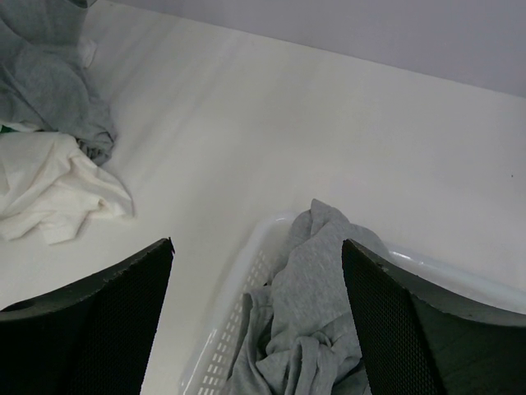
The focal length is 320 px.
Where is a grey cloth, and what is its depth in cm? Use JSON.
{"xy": [48, 92], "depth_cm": 52.0}
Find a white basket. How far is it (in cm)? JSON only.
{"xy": [205, 374], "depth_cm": 29.7}
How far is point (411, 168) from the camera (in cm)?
51.1
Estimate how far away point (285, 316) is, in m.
0.27
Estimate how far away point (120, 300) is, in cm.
9.4
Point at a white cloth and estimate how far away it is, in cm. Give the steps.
Location: (52, 185)
Opposite edges: (66, 135), (66, 239)
Apparent size = 239 − 135 = 104 px
Actual size ≈ 16.2 cm
Depth = focal length × actual size / apparent size = 320 × 16.2 / 104 = 49.8 cm
